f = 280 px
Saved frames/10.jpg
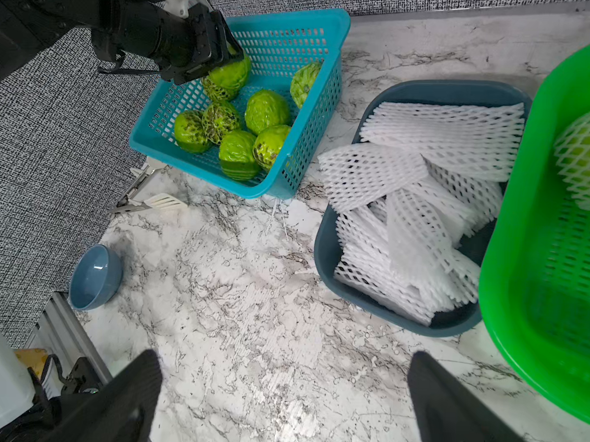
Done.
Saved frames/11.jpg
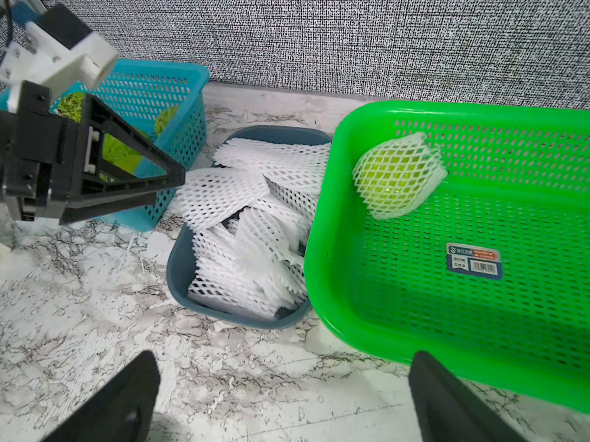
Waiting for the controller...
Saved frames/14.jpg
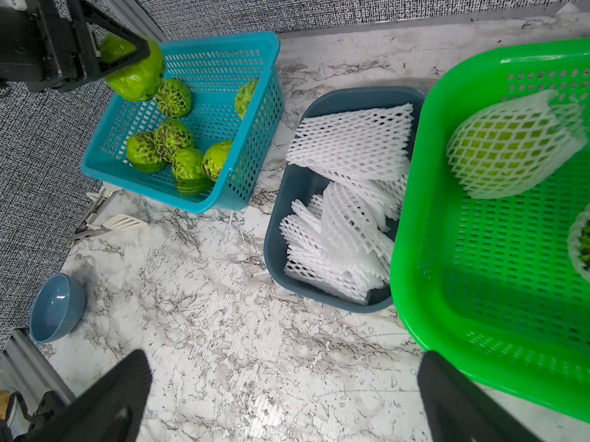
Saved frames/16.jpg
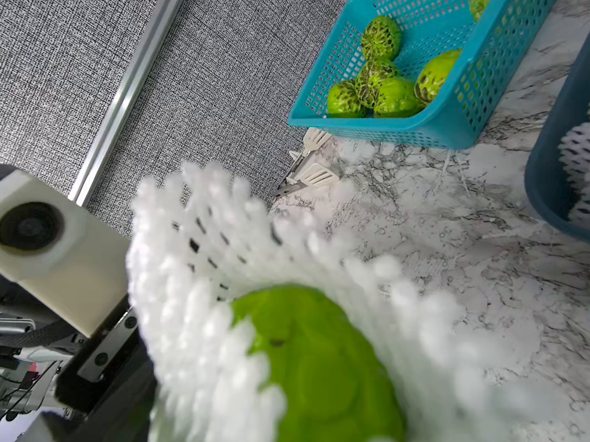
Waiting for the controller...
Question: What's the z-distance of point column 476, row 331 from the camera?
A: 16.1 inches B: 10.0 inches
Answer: B

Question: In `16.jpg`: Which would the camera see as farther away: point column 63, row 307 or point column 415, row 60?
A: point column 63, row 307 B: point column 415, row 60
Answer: B

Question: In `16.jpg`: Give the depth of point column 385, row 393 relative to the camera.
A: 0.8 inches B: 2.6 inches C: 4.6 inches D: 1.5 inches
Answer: B

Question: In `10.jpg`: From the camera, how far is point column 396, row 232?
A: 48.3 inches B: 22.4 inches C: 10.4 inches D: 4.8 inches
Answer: C

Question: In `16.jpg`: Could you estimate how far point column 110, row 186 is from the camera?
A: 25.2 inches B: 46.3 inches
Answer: A

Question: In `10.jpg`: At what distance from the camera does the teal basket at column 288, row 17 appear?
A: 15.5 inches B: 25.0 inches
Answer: A

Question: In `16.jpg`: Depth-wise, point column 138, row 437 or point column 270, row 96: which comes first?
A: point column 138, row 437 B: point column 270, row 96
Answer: A

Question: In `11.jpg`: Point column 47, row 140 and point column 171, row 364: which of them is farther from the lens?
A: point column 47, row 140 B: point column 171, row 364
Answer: B

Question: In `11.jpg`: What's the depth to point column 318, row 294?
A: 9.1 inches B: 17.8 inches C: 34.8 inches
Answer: A

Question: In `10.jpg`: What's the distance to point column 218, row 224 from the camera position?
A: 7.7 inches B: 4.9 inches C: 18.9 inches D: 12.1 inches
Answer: C

